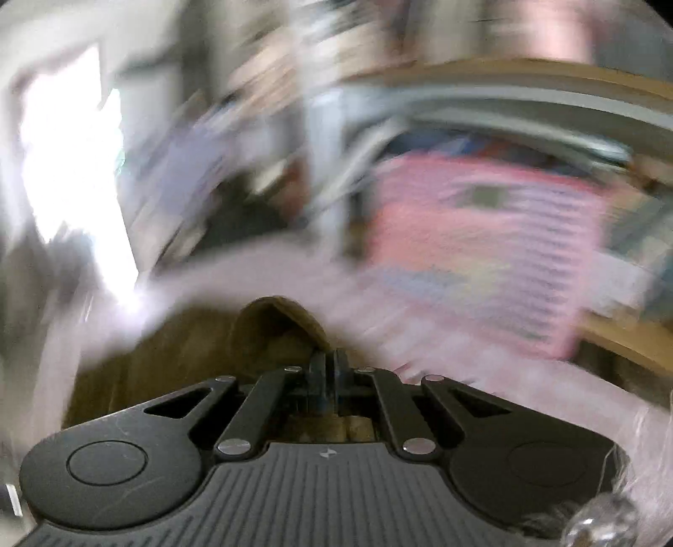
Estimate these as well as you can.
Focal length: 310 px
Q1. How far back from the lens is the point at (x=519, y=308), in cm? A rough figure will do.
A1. 32

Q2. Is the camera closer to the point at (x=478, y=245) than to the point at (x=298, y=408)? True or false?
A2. False.

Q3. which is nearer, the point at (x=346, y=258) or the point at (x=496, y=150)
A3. point at (x=496, y=150)

